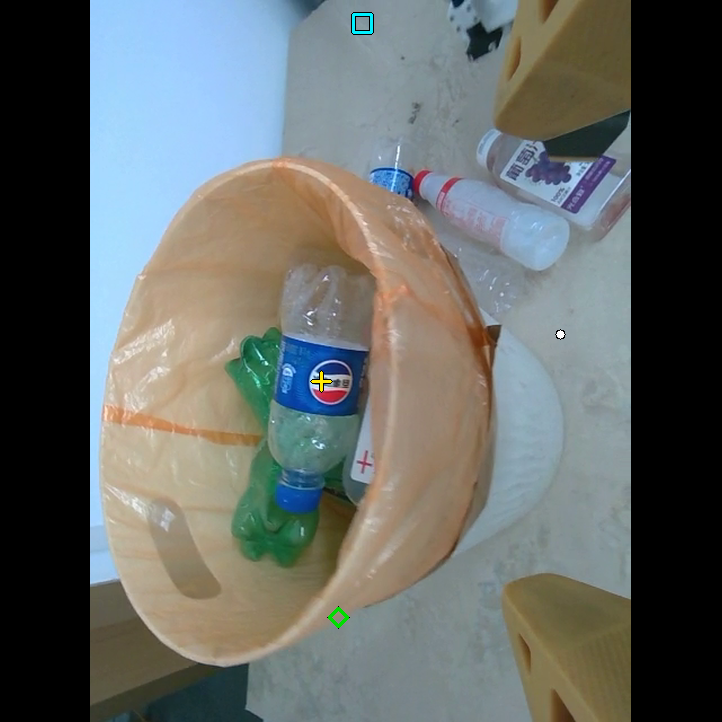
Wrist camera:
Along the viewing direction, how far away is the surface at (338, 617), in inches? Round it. 7 in
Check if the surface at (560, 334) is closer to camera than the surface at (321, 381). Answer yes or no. No
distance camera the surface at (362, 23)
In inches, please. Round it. 27 in
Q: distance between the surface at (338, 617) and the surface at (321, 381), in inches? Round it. 5 in
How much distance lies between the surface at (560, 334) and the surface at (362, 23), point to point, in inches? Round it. 23 in
